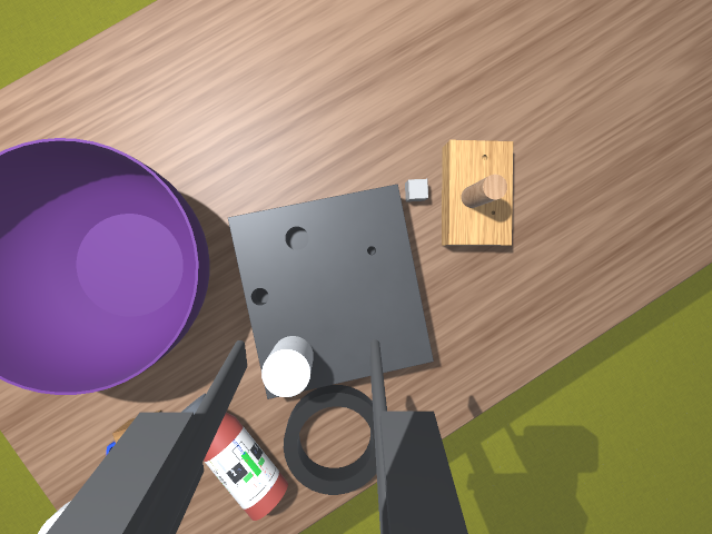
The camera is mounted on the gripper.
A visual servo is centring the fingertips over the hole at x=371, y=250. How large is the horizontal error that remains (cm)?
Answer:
6.3
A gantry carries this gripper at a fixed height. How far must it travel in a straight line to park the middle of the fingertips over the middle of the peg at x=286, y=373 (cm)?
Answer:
6.4
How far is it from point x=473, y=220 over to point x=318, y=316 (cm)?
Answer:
18.1
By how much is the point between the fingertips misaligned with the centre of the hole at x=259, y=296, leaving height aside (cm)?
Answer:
5.7
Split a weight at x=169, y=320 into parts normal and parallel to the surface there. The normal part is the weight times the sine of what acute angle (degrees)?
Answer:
44
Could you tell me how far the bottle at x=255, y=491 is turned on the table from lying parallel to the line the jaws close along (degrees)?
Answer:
53
